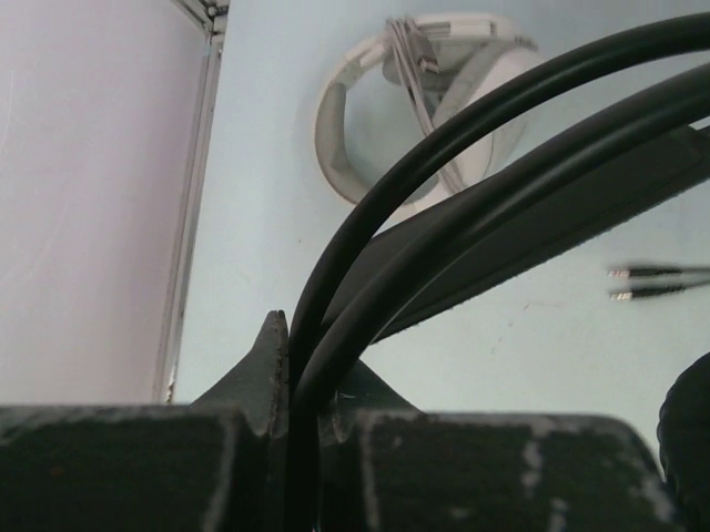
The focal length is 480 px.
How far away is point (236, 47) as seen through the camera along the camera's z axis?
1.946ft

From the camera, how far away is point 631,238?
1.300ft

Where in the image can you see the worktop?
(283, 166)

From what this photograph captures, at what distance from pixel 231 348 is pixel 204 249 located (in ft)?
0.407

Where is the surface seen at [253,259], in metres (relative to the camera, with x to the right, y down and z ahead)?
(-0.114, -0.007, 0.525)

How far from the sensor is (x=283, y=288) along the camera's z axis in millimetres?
504

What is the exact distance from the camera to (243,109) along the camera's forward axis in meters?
0.570

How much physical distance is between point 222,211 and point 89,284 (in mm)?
171

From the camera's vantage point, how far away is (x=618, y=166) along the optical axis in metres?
0.082

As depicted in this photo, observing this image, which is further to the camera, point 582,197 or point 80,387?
point 80,387

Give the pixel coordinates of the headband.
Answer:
(527,212)

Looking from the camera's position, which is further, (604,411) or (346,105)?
(346,105)

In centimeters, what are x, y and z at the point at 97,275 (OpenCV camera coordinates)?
(-29.5, 1.1, 51.9)

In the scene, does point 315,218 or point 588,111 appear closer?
point 588,111

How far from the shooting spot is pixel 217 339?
0.523 m

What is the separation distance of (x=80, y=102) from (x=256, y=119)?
0.637 feet

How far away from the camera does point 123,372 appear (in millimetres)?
558

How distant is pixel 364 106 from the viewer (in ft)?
1.664

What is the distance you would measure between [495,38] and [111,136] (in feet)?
1.390
